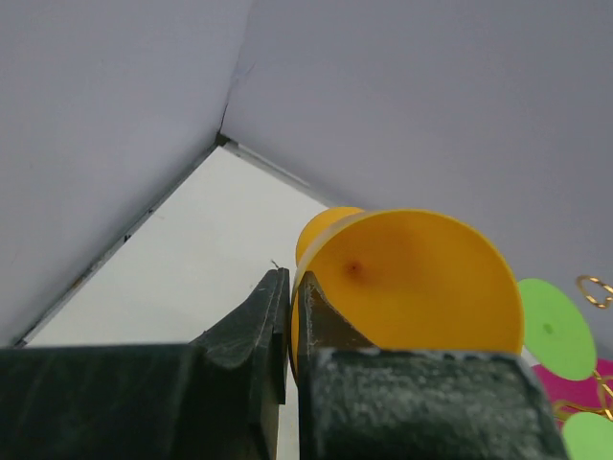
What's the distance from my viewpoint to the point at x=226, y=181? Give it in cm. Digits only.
70.0
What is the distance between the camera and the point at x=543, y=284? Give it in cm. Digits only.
29.4
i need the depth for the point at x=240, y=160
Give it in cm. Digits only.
74.5
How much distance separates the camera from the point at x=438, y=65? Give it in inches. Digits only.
21.3
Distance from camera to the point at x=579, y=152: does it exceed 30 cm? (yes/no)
Yes.
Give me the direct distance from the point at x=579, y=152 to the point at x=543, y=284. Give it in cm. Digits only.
37.3
